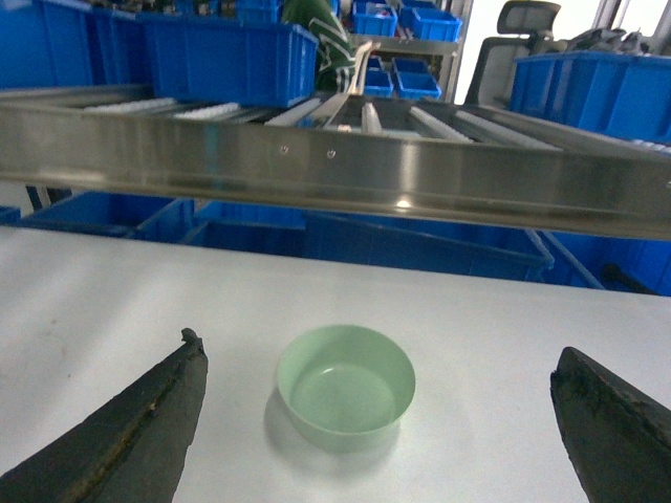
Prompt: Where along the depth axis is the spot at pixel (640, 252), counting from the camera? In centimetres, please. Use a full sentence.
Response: The spot at pixel (640, 252) appears at a camera distance of 100.1 centimetres.

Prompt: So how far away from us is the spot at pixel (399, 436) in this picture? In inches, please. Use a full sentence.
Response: The spot at pixel (399, 436) lies at roughly 14.3 inches from the camera.

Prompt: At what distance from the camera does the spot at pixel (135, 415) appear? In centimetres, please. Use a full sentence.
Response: Seen from the camera, the spot at pixel (135, 415) lies at a depth of 7.2 centimetres.

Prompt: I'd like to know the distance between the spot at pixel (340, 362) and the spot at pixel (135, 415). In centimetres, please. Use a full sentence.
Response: Between the spot at pixel (340, 362) and the spot at pixel (135, 415), the distance is 35.5 centimetres.

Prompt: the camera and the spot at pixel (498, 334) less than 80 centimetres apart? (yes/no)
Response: yes

